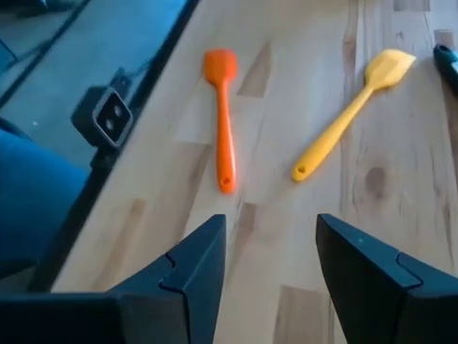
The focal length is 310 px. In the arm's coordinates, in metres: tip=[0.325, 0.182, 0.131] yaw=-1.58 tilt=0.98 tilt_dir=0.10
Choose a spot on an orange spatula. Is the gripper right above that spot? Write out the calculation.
Orange spatula: at (222, 113)
Going straight down, the gripper lands at: (290, 306)
Gap right in the image ≈ -0.056 m
Gap up in the image ≈ 0.188 m
Image right, in the arm's axes = (cos(yaw), sin(yaw)) = (cos(-1.58), sin(-1.58)) = (-0.009, -1.000)
Image up, in the arm's axes = (-sin(yaw), cos(yaw)) = (1.000, -0.009)
Move = gap right × image right + gap up × image up = -0.056 × (-0.009, -1.000) + 0.188 × (1.000, -0.009) = (0.189, 0.054) m
New position = tip + move = (0.325, 0.182) + (0.189, 0.054) = (0.514, 0.236) m
Length of the move = √(0.189² + 0.054²) = 0.197 m
Lined up (within 0.02 m)? 0.197 ≥ 0.02, so no
